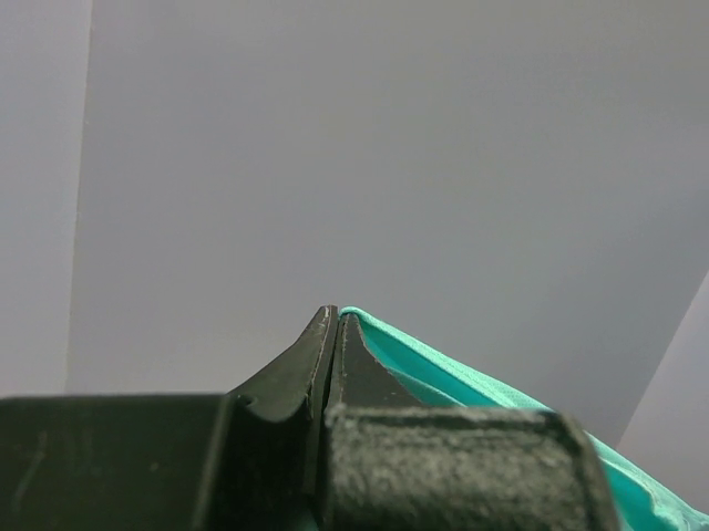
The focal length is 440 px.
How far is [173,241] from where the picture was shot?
70.8 centimetres

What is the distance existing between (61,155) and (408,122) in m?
0.507

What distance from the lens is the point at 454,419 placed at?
3.3 cm

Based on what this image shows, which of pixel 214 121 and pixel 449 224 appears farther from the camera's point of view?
pixel 449 224

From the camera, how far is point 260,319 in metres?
0.782

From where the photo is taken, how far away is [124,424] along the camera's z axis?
32 millimetres

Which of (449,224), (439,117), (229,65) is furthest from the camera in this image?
(449,224)

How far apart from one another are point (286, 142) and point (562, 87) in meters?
0.460

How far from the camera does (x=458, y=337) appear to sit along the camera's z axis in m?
0.854

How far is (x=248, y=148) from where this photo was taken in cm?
67.1

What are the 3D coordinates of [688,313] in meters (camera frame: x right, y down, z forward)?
(0.725, 0.093, 0.928)

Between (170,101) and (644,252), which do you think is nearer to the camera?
(170,101)

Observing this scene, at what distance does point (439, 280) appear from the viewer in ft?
2.639

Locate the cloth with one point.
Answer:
(443, 371)

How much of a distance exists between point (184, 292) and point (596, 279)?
778mm

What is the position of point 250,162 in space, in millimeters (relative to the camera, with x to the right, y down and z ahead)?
(-158, -169, 679)

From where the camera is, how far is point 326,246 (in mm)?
750

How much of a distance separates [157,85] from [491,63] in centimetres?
50.4
